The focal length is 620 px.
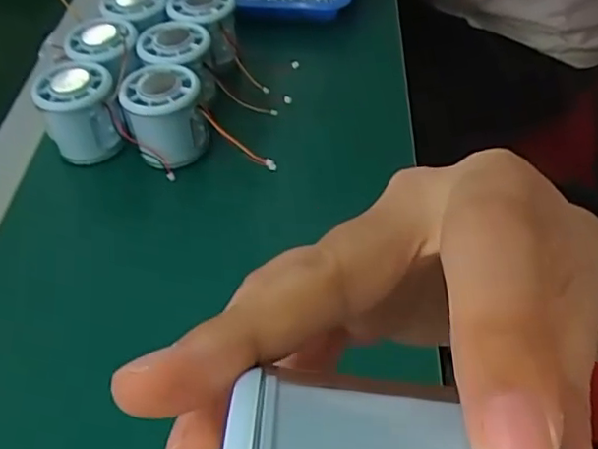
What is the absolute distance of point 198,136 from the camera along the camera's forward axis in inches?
18.51

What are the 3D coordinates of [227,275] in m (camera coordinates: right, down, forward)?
(-0.057, 0.041, 0.502)

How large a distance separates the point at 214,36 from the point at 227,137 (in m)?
0.12

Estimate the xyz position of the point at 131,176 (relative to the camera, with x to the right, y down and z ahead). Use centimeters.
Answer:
(-13.0, -3.7, 48.4)

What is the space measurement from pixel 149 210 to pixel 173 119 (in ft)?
0.27

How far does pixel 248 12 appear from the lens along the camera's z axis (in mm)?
598

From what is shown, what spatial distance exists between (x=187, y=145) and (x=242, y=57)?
0.12 m

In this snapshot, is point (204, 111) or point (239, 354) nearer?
point (239, 354)

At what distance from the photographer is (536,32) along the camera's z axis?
2.493 ft

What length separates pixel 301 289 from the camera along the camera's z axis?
5.08 inches

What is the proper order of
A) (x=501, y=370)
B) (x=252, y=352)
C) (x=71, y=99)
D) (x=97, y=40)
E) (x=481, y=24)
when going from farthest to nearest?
(x=481, y=24), (x=97, y=40), (x=71, y=99), (x=252, y=352), (x=501, y=370)

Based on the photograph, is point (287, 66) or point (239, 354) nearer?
point (239, 354)

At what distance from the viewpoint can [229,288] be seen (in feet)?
1.66

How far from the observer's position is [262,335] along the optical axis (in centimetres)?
12.2

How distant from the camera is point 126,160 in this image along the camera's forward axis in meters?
0.48

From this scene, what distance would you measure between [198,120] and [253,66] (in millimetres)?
97

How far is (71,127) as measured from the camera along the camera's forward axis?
1.510ft

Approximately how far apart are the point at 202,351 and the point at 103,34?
0.44 metres

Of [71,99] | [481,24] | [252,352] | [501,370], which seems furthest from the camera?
[481,24]

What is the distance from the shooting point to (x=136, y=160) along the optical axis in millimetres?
478

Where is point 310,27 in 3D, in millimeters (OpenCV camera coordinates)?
(11, -188, 593)

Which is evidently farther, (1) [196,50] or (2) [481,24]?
(2) [481,24]

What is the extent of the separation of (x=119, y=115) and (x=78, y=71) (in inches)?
1.88
